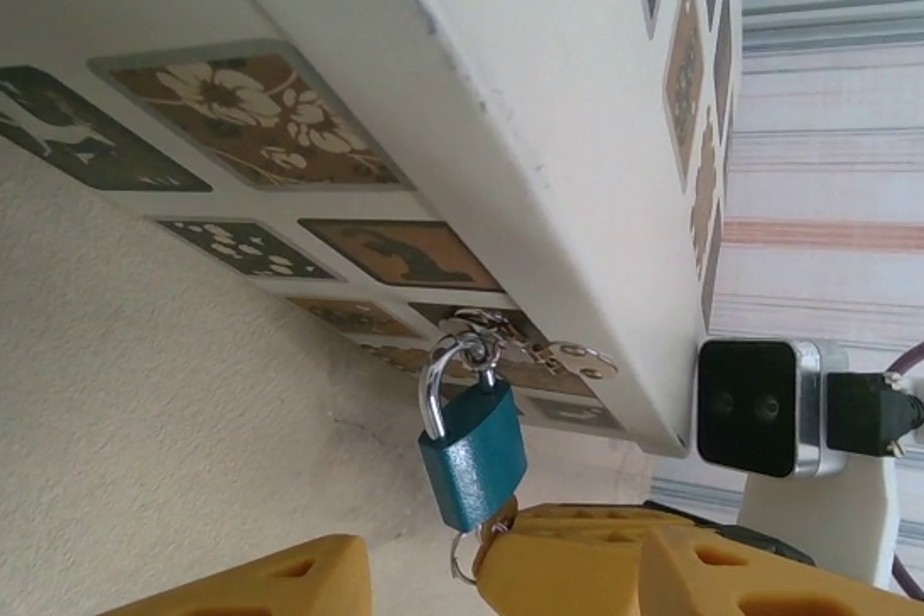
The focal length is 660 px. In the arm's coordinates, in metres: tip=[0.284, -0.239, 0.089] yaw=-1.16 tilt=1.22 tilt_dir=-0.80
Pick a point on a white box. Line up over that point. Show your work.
White box: pixel (517, 122)
Going straight down, the gripper lands at: (125, 482)
Error right in the picture ≈ -0.013 m, ignoring height (the point only appears right of the landing spot because of the viewpoint)
Error up in the picture ≈ 0.058 m
Picture right, in the arm's axes = (cos(yaw), sin(yaw)) = (cos(-1.16), sin(-1.16)) = (0.399, -0.917)
Picture up, in the arm's axes = (-sin(yaw), cos(yaw)) = (0.917, 0.399)
Move = error right × picture right + error up × picture up = -0.013 × (0.399, -0.917) + 0.058 × (0.917, 0.399) = (0.048, 0.035) m
New position = tip + move = (0.284, -0.239) + (0.048, 0.035) = (0.332, -0.204) m
Distance to move = √(0.048² + 0.035²) = 0.059 m
Lined up to begin with (within 0.02 m)? 0.059 ≥ 0.02, so no
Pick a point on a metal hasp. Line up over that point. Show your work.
Metal hasp: pixel (543, 360)
Going straight down, the gripper lands at: (125, 482)
Error right in the picture ≈ 0.057 m
Error up in the picture ≈ 0.019 m
Picture right, in the arm's axes = (cos(yaw), sin(yaw)) = (cos(-1.16), sin(-1.16)) = (0.399, -0.917)
Picture up, in the arm's axes = (-sin(yaw), cos(yaw)) = (0.917, 0.399)
Move = error right × picture right + error up × picture up = 0.057 × (0.399, -0.917) + 0.019 × (0.917, 0.399) = (0.040, -0.045) m
New position = tip + move = (0.284, -0.239) + (0.040, -0.045) = (0.324, -0.284) m
Distance to move = √(0.040² + (-0.045)²) = 0.060 m
Lined up to begin with (within 0.02 m)? 0.060 ≥ 0.02, so no
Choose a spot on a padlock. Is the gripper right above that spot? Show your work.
Padlock: pixel (470, 454)
Going straight down, the gripper lands at: (125, 482)
Error right in the picture ≈ 0.038 m
Error up in the picture ≈ 0.001 m
Picture right, in the arm's axes = (cos(yaw), sin(yaw)) = (cos(-1.16), sin(-1.16)) = (0.399, -0.917)
Picture up, in the arm's axes = (-sin(yaw), cos(yaw)) = (0.917, 0.399)
Move = error right × picture right + error up × picture up = 0.038 × (0.399, -0.917) + 0.001 × (0.917, 0.399) = (0.016, -0.034) m
New position = tip + move = (0.284, -0.239) + (0.016, -0.034) = (0.300, -0.273) m
Distance to move = √(0.016² + (-0.034)²) = 0.038 m
Lined up (within 0.02 m)? 0.038 ≥ 0.02, so no
